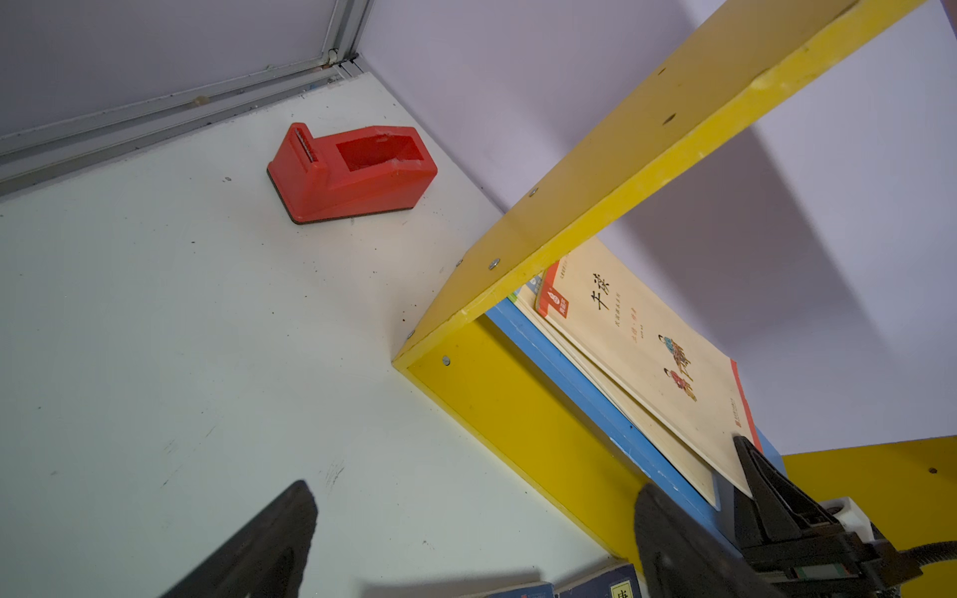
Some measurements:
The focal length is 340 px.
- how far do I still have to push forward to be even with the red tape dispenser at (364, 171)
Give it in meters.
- Around 0.277 m to go.
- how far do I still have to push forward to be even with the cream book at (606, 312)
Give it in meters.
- Around 0.204 m to go.
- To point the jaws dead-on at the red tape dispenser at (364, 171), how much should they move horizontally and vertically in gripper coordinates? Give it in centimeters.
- Go 10.5 cm to the left and 5.1 cm up.
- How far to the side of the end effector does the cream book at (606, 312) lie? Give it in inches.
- From here, 4.6 in to the right.
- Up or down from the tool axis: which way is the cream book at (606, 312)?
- In the gripper's own frame, the vertical direction toward the cream book at (606, 312) is down.
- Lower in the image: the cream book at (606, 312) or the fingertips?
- The fingertips are lower in the image.
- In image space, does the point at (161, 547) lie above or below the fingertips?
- The point at (161, 547) appears below the fingertips in the camera image.
